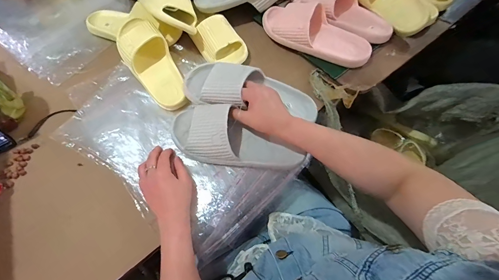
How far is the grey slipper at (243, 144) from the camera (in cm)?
50.3
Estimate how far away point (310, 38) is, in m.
0.591
